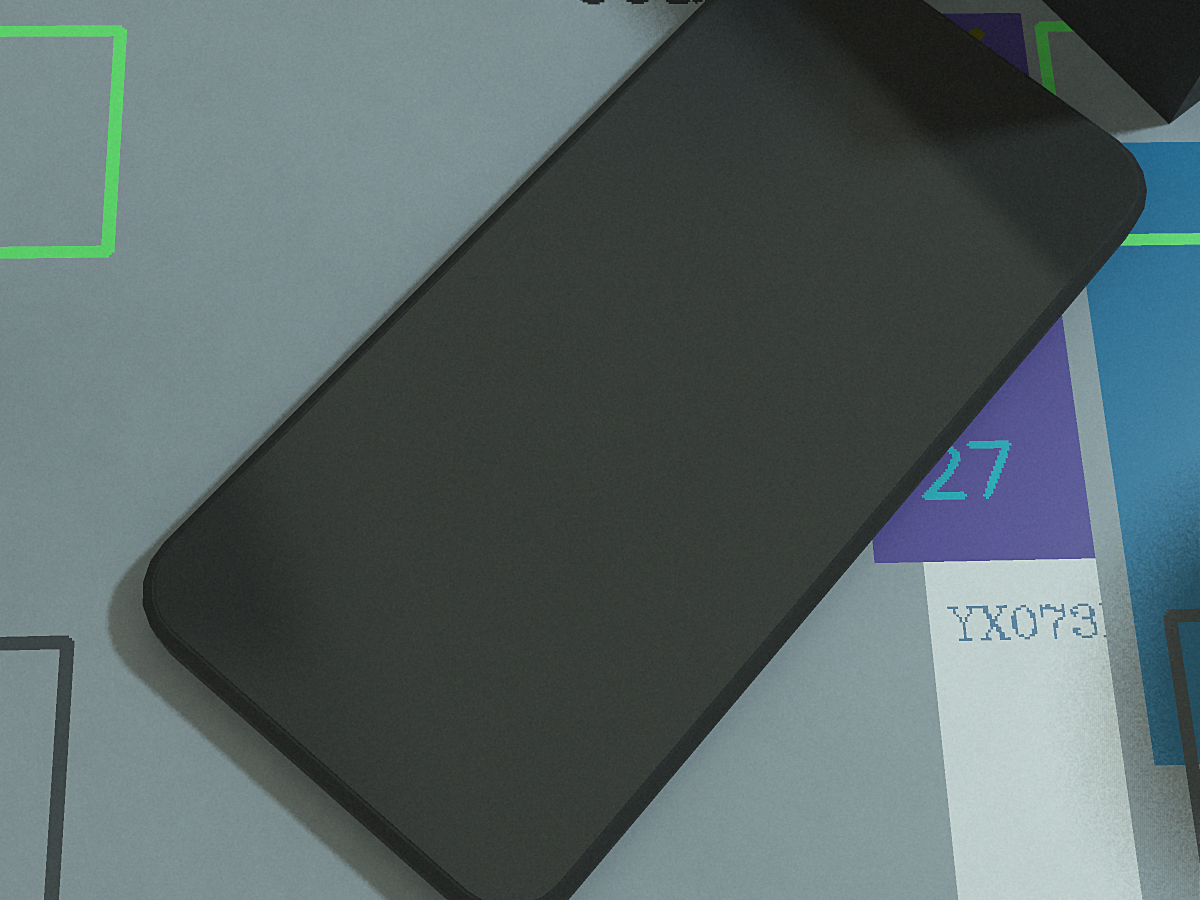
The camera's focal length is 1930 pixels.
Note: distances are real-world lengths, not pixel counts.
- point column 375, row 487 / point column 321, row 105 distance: 6.8 cm.
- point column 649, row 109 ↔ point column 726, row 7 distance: 2.2 cm.
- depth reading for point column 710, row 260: 28.5 cm.
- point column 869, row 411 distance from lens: 27.7 cm.
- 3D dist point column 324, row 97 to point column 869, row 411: 9.8 cm.
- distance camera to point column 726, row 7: 30.1 cm.
